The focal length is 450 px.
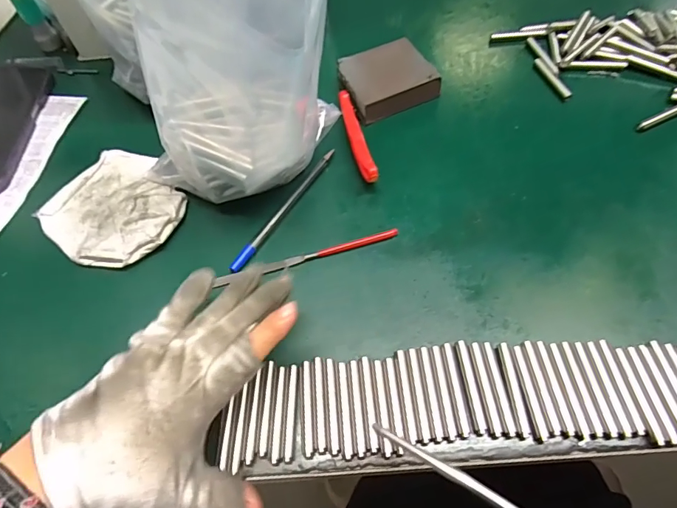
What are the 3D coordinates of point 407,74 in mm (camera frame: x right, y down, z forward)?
(65, -168, 420)

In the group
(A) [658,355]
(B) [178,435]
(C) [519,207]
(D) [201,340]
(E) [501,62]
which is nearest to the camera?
(B) [178,435]

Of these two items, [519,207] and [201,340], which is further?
[519,207]

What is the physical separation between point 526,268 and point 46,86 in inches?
19.89

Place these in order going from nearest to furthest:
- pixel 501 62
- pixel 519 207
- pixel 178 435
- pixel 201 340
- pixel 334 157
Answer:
pixel 178 435
pixel 201 340
pixel 519 207
pixel 334 157
pixel 501 62

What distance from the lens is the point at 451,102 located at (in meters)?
0.433

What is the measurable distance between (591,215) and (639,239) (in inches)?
1.46

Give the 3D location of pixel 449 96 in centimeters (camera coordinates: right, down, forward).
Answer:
(10.8, -15.4, 43.9)

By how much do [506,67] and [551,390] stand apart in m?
0.326

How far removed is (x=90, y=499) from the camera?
0.211 meters

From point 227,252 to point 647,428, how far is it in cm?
31.5

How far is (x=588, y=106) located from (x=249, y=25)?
12.08 inches

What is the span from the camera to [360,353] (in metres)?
0.302

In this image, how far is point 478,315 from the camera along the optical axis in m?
0.315

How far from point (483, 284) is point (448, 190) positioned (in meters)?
0.089

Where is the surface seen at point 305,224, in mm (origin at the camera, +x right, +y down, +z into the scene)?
(-27, -25, 371)

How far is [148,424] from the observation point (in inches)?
8.96

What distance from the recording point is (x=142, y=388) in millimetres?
240

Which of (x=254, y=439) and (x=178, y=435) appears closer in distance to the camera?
(x=178, y=435)

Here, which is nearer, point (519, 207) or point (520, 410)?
point (520, 410)

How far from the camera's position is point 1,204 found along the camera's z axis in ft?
1.331

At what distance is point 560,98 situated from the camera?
0.422 metres

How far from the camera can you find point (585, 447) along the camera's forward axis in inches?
10.44
